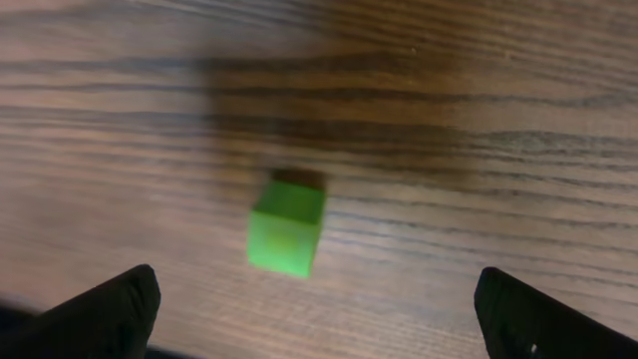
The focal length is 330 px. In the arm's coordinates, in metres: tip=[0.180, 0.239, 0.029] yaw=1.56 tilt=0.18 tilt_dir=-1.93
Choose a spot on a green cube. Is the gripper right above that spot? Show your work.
Green cube: pixel (286, 214)
Going straight down, the gripper lands at: (338, 209)
Offset right in the picture ≈ -0.015 m
Offset up in the picture ≈ 0.010 m
Picture right, in the arm's axes = (cos(yaw), sin(yaw)) = (cos(1.56), sin(1.56)) = (0.011, 1.000)
Picture up, in the arm's axes = (-sin(yaw), cos(yaw)) = (-1.000, 0.011)
Move = offset right * picture right + offset up * picture up = -0.015 * (0.011, 1.000) + 0.010 * (-1.000, 0.011) = (-0.010, -0.015) m
Goal = tip + move = (0.180, 0.239) + (-0.010, -0.015) = (0.170, 0.224) m
Distance to move = sqrt((-0.010)^2 + (-0.015)^2) = 0.018 m
Lined up (within 0.02 m)? 0.018 < 0.02, so yes
